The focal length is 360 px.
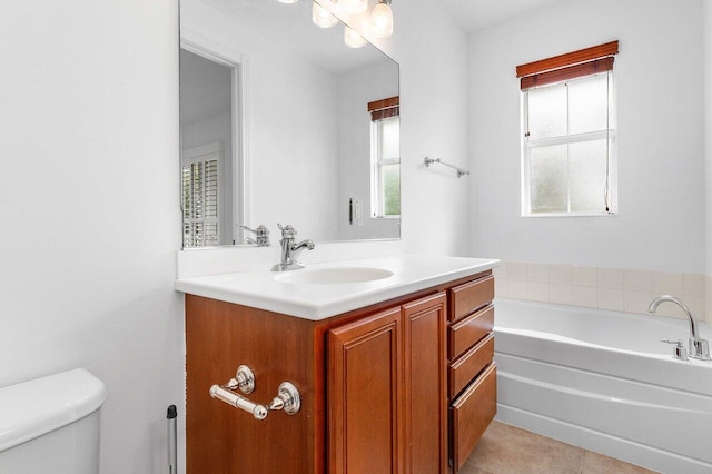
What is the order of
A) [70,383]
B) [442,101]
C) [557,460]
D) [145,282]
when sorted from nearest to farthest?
[70,383] < [145,282] < [557,460] < [442,101]

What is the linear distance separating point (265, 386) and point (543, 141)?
9.07 ft

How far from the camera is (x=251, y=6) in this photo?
1315mm

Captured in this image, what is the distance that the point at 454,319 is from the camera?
1.35 m

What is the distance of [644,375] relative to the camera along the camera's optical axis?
1.65m

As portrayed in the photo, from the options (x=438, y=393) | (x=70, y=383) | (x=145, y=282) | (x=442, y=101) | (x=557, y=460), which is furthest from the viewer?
(x=442, y=101)

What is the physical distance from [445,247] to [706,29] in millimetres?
1962

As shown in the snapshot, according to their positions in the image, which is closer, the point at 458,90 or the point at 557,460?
the point at 557,460

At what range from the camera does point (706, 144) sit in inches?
84.3

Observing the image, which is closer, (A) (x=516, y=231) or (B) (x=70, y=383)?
(B) (x=70, y=383)

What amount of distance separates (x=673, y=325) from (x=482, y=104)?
203cm

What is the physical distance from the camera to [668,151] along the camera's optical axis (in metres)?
2.29

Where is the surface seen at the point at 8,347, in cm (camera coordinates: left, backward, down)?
(74, -77, 23)

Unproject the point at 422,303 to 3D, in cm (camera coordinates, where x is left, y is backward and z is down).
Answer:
(-21, -113, 21)

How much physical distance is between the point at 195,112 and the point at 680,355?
2.21m

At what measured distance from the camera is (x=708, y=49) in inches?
82.1

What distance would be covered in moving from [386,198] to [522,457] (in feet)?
4.71

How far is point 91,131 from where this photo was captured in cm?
89

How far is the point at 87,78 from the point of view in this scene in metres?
0.89

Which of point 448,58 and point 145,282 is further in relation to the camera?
point 448,58

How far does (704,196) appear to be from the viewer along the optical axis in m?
2.20

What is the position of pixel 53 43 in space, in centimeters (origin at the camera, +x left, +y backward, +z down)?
(69, -83, -44)

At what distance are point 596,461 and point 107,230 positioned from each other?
2.21 meters
